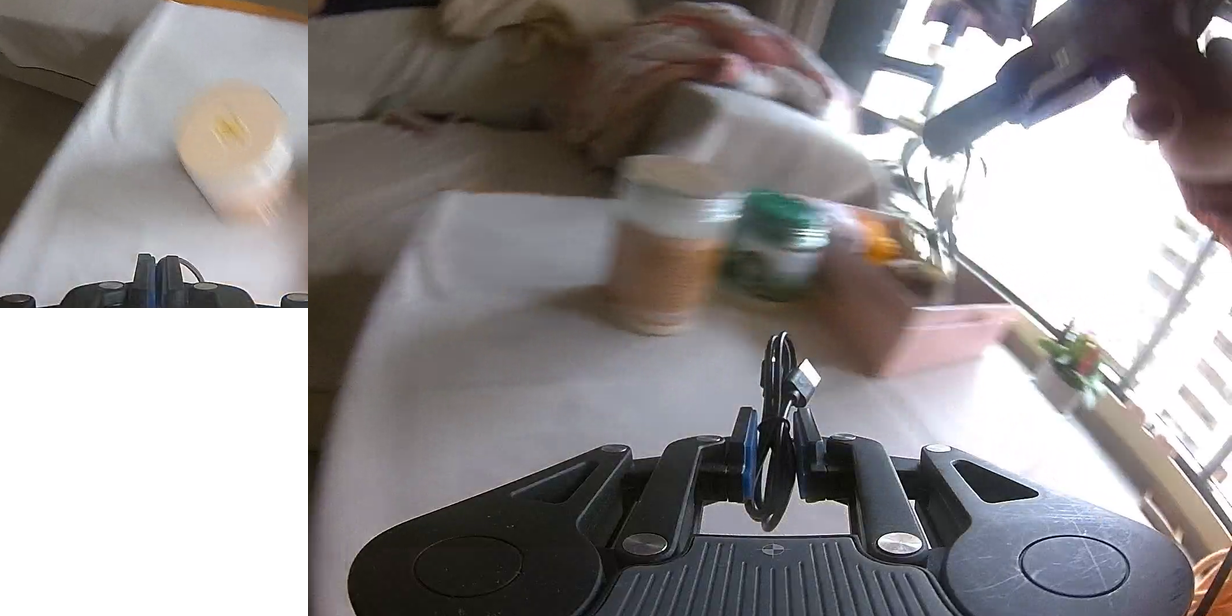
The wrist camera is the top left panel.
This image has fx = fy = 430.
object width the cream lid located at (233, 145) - 3 in.
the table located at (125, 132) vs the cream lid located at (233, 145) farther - The table.
